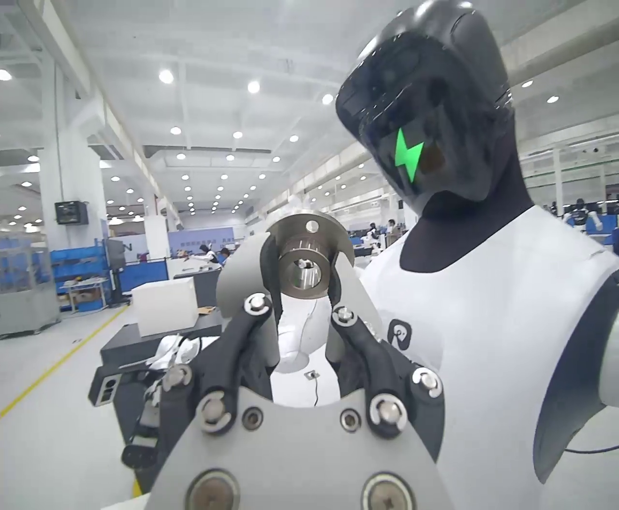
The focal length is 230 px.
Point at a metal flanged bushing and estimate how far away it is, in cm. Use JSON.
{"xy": [310, 239], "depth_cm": 13.5}
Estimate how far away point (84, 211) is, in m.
5.185
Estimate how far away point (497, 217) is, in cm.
25.4
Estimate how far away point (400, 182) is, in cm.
30.8
